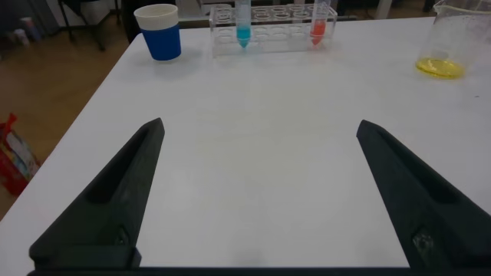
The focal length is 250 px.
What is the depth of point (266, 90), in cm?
40.6
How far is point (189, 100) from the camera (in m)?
0.395
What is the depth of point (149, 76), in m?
0.452
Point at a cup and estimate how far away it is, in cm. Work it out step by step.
Pixel: (157, 19)
Edges: (143, 33), (179, 30)
Apparent span = sqrt((179 - 143)**2 + (33 - 30)**2) = 36 px
Actual span ~ 6.4 cm
Distance = focal length * actual span / apparent span = 250 * 6.4 / 36 = 44.4 cm
